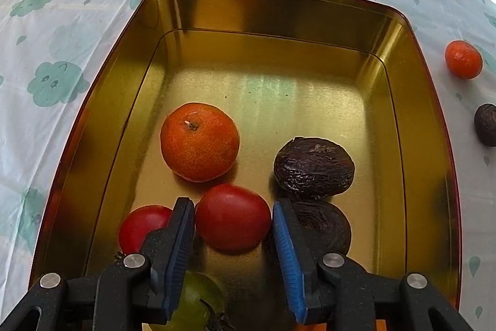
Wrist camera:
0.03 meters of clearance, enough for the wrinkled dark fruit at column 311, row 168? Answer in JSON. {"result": false}
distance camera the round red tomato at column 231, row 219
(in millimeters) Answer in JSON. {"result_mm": 112}
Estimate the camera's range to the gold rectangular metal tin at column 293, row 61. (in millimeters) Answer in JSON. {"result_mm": 198}
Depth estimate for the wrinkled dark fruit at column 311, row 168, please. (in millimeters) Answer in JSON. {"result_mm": 131}
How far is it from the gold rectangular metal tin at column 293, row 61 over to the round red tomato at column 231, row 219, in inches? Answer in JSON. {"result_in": 5.1}
